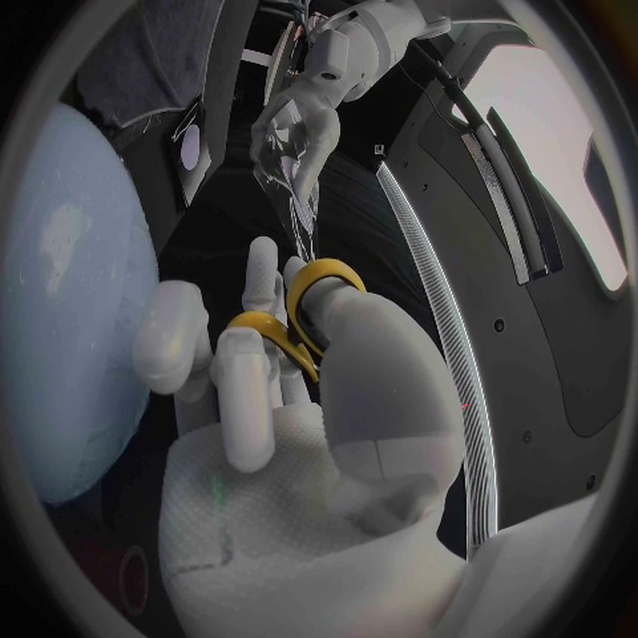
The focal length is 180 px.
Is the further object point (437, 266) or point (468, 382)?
point (437, 266)

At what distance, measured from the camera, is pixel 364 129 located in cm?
196.8

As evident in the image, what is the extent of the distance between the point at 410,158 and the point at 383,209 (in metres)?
0.749

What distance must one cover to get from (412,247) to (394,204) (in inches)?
26.36

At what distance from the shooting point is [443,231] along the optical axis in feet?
4.445

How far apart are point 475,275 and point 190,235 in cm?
184.9

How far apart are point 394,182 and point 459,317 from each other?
1.718 meters

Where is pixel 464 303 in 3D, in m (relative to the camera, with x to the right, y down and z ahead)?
(1.191, -0.091, 1.130)

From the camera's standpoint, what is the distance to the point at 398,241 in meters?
1.704

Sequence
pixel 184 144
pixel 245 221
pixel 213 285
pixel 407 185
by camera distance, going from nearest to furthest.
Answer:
pixel 184 144 < pixel 213 285 < pixel 245 221 < pixel 407 185

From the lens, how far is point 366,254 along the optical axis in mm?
1264

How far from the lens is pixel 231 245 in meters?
0.752

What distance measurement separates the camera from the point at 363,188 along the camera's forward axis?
1864mm

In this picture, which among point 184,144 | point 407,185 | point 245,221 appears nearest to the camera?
point 184,144

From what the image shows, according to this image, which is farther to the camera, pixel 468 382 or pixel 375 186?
pixel 375 186

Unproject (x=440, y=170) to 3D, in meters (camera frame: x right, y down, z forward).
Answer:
(1.307, -1.223, 1.346)

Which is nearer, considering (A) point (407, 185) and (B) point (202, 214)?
(B) point (202, 214)

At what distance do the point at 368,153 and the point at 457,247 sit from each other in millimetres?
1852

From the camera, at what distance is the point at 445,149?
49.16 inches

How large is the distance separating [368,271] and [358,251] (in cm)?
14.1

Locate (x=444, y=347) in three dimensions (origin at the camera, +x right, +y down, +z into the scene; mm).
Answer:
(1089, 199, 1265)

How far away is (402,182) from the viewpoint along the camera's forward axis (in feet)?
6.286

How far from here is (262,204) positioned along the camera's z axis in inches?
37.57
